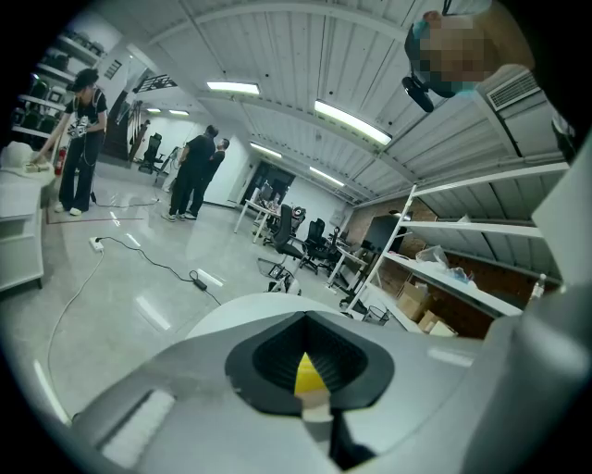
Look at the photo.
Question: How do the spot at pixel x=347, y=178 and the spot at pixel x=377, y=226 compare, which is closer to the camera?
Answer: the spot at pixel x=377, y=226

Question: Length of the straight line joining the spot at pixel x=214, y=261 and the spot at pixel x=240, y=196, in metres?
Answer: about 4.30 m

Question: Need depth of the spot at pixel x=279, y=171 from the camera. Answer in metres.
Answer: about 4.48 m

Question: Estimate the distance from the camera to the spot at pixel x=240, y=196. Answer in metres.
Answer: about 5.00 m

